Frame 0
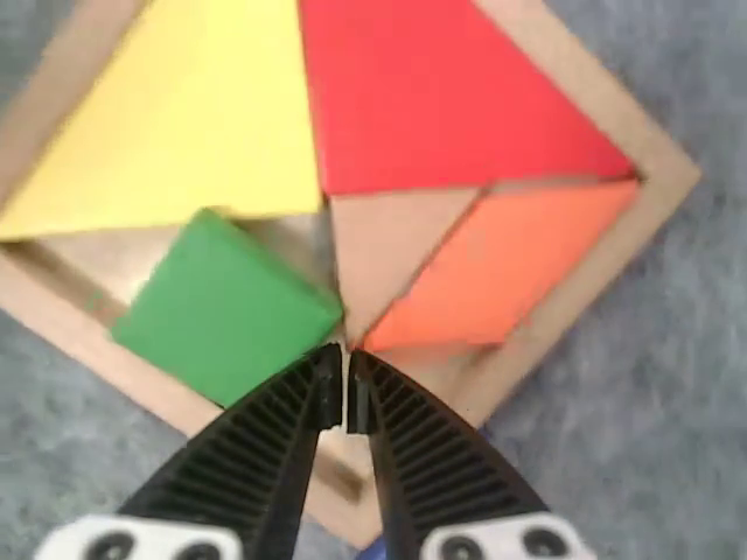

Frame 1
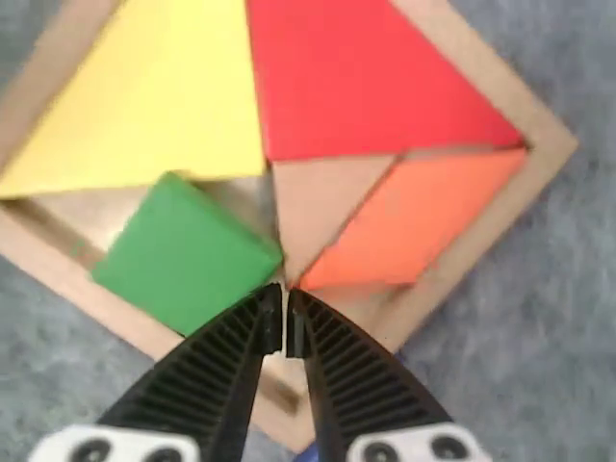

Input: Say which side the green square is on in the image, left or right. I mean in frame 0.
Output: left
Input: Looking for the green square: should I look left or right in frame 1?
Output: left
